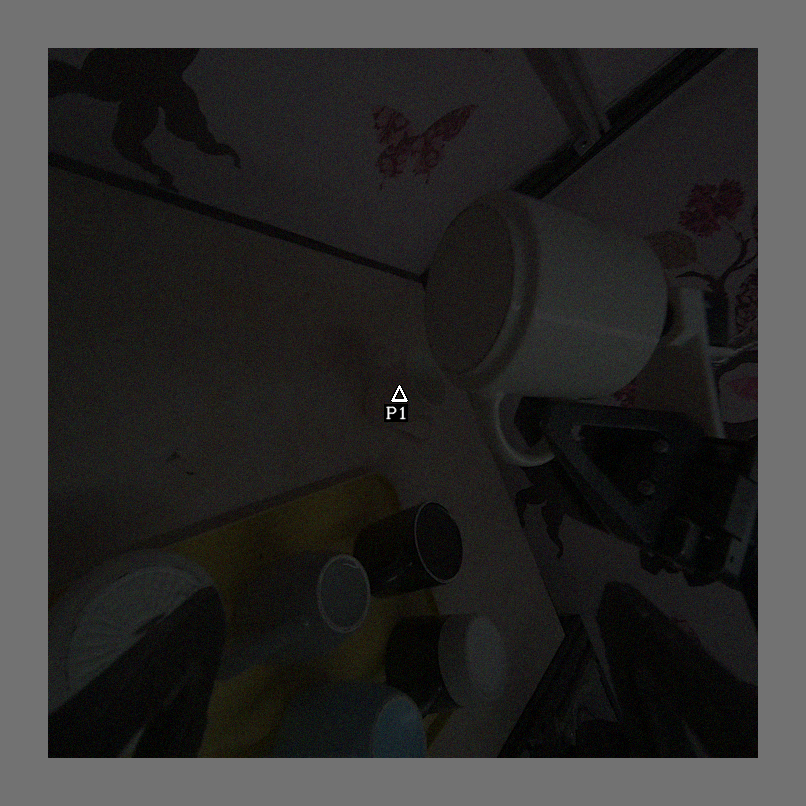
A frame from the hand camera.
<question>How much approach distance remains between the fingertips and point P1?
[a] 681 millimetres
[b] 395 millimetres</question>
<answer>[b]</answer>
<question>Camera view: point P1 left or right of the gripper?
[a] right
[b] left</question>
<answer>[b]</answer>
